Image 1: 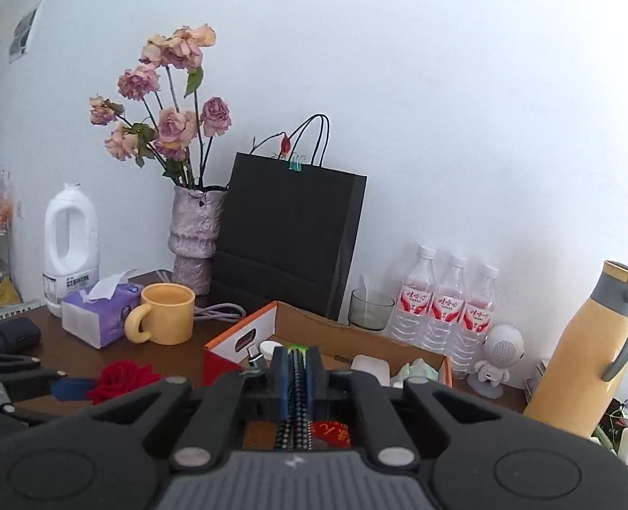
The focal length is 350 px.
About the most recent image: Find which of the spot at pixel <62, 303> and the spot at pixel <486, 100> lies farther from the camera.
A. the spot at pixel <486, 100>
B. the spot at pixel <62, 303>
A
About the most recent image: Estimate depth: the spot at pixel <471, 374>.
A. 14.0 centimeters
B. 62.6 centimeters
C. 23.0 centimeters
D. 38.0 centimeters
B
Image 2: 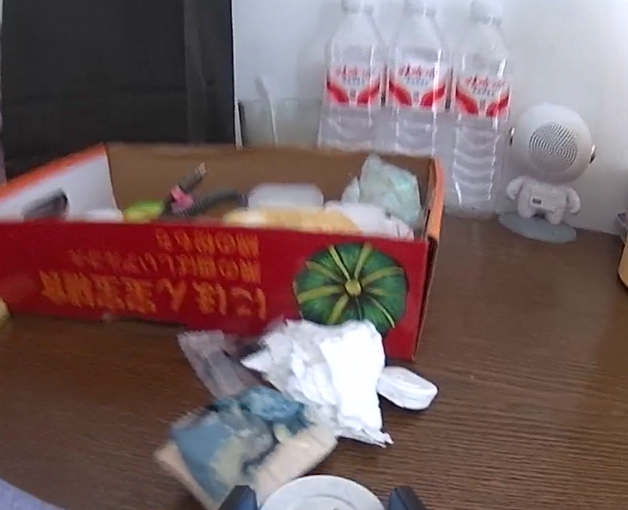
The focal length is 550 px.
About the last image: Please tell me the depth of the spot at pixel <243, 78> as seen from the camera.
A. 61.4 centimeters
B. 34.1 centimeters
A
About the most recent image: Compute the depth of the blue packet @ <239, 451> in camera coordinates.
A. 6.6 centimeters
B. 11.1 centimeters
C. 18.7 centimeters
C
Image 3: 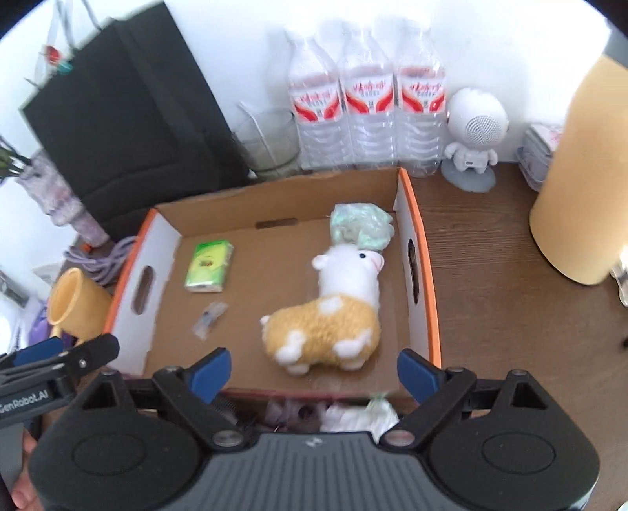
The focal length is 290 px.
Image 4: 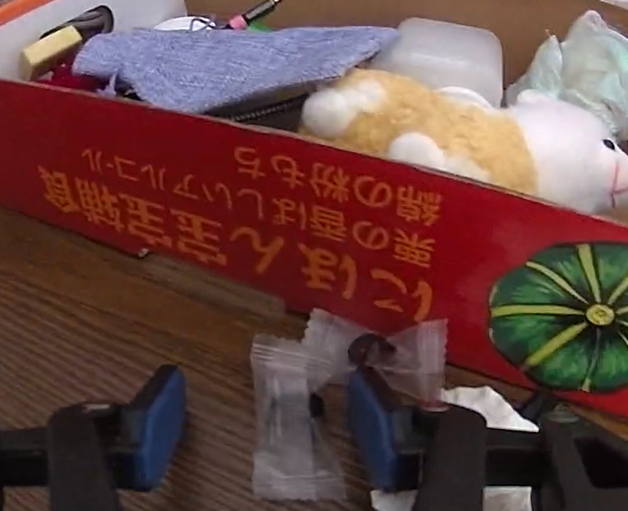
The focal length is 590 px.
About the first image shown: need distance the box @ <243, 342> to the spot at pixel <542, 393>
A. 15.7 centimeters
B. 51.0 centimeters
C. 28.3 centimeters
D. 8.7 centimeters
B
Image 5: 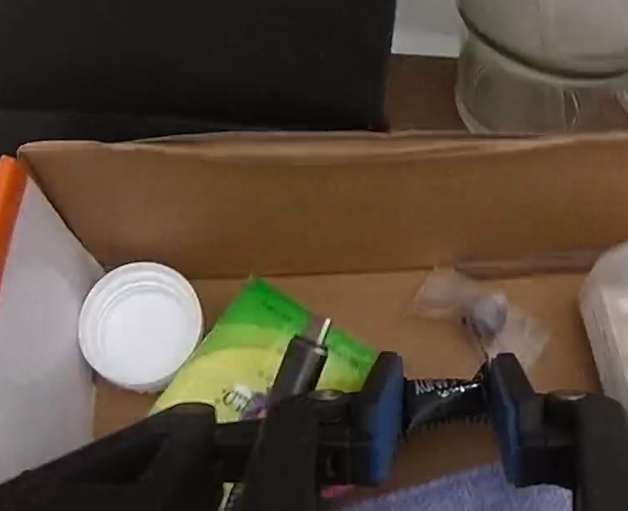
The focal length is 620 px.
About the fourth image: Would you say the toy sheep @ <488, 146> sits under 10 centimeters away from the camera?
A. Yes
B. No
B
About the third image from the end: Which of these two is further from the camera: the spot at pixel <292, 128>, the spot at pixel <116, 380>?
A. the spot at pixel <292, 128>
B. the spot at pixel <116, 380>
A
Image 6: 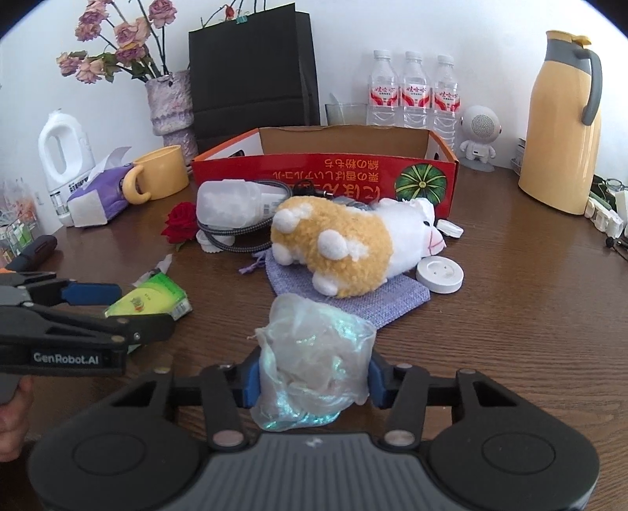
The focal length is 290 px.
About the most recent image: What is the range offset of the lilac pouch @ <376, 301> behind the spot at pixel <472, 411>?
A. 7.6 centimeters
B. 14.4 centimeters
B
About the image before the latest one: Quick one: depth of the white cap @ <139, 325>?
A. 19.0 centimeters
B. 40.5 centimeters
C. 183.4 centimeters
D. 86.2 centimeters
A
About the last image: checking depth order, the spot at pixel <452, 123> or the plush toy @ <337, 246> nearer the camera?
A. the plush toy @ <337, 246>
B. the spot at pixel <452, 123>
A
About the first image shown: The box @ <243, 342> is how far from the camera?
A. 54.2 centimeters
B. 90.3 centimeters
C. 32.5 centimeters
A
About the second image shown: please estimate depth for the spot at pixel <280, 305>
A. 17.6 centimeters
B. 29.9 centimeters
B
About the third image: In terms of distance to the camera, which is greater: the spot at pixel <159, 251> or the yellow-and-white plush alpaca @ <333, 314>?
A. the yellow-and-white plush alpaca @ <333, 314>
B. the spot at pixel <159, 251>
B
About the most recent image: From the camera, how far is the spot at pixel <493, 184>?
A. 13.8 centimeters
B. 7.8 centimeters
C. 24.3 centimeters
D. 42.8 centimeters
D
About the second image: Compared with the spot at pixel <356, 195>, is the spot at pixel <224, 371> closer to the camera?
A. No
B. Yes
B
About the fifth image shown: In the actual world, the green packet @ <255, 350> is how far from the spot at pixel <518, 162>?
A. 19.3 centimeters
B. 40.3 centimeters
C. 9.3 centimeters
C
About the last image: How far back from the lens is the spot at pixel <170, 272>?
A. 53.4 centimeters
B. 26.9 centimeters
B
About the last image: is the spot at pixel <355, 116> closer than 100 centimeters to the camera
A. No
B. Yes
B
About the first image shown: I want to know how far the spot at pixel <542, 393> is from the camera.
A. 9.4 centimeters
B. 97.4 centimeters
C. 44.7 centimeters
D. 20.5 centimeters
C
